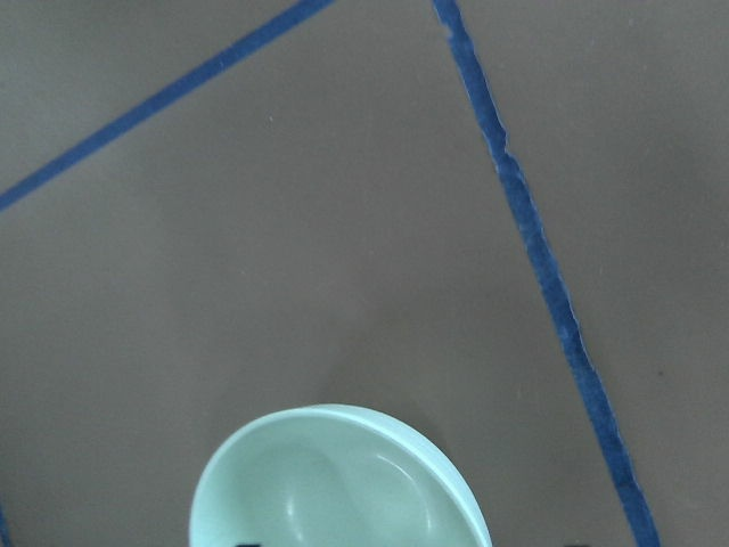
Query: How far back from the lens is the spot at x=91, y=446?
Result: 33.2 cm
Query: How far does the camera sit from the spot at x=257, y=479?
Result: 25.6 cm
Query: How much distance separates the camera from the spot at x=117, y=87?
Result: 30.3 cm
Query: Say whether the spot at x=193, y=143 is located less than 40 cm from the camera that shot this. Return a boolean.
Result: true
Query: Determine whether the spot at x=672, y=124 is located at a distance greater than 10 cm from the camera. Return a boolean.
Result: true
